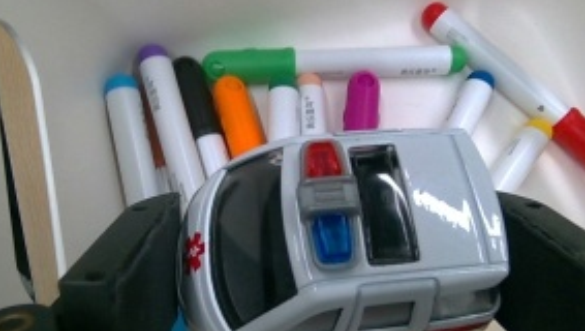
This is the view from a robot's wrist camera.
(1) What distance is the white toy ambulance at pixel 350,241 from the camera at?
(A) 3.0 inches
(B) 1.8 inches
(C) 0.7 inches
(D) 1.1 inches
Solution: (A)
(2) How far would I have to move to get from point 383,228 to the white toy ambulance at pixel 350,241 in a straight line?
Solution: 0.3 inches
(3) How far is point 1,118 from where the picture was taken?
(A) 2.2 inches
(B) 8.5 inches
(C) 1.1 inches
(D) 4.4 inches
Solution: (D)
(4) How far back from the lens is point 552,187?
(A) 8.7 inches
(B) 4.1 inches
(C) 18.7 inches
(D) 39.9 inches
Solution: (A)
